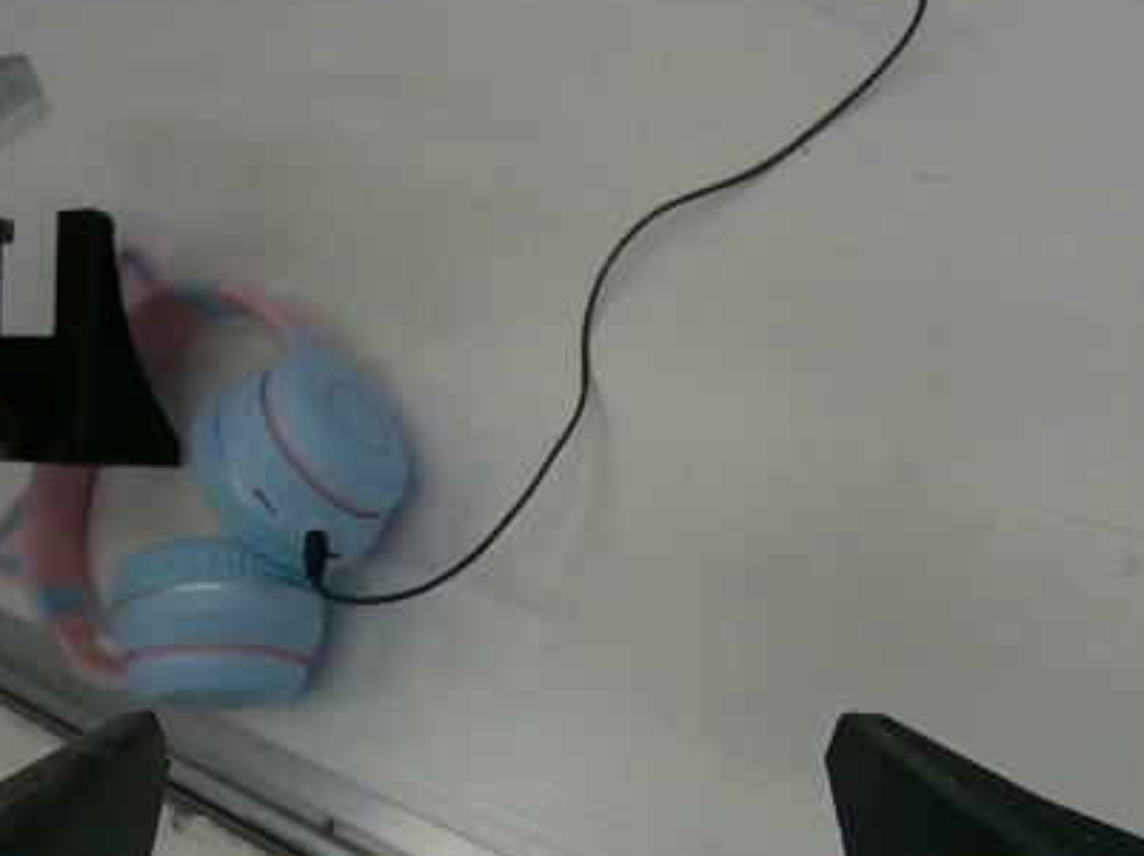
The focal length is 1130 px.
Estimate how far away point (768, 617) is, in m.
0.376
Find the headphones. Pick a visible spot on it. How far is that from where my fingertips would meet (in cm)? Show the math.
Where the fingertips would meet: pixel (492, 738), depth ≈ 14.9 cm
Headphones: pixel (212, 623), depth ≈ 40.3 cm
Forward = object depth − fingertip depth = 40.3 − 14.9 = 25.4 cm
Right of the fingertips ≈ -10.4 cm
Down from the fingertips ≈ -0.1 cm
Total distance = √(forward² + right² + down²) = √(25.4² + (-10.4)² + (-0.1)²) = 27.4 cm
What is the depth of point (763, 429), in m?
0.389
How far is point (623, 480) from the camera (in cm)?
41.0
